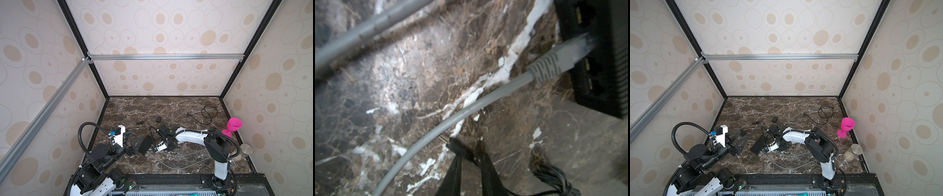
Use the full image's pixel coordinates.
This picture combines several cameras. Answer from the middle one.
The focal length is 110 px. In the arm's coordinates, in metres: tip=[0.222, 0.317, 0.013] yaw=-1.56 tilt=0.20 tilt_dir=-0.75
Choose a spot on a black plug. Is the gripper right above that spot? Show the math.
Black plug: pixel (459, 150)
Spot straight below the gripper: (470, 157)
Offset right in the image ≈ -0.009 m
Offset up in the image ≈ 0.011 m
Image right, in the arm's axes = (cos(yaw), sin(yaw)) = (cos(-1.56), sin(-1.56)) = (0.011, -1.000)
Image up, in the arm's axes = (-sin(yaw), cos(yaw)) = (1.000, 0.011)
Move = offset right × image right + offset up × image up = -0.009 × (0.011, -1.000) + 0.011 × (1.000, 0.011) = (0.011, 0.009) m
New position = tip + move = (0.222, 0.317) + (0.011, 0.009) = (0.233, 0.326) m
Length of the move = √(0.011² + 0.009²) = 0.014 m
Lined up (within 0.02 m)? 0.014 < 0.02, so yes
